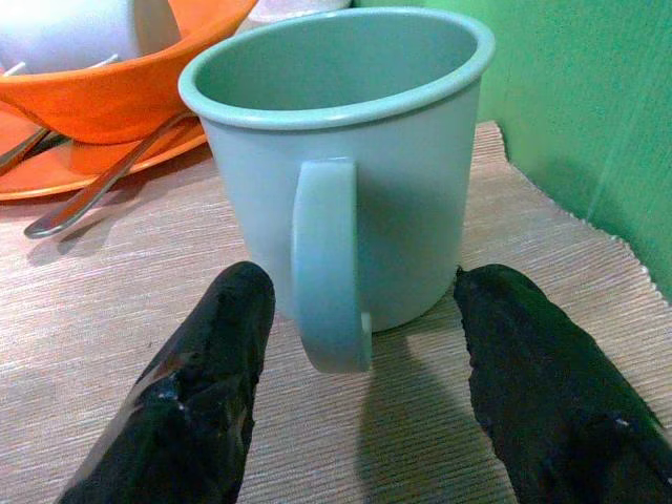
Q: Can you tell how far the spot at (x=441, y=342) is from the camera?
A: 12.8 centimetres
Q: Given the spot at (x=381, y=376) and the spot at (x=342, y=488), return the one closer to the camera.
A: The spot at (x=342, y=488)
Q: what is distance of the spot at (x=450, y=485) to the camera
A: 10.0 centimetres
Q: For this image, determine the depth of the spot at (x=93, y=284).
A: 16.8 centimetres
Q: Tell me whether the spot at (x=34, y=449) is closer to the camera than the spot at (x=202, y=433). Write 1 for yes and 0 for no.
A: 0
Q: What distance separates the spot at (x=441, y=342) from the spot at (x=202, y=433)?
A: 8.3 centimetres
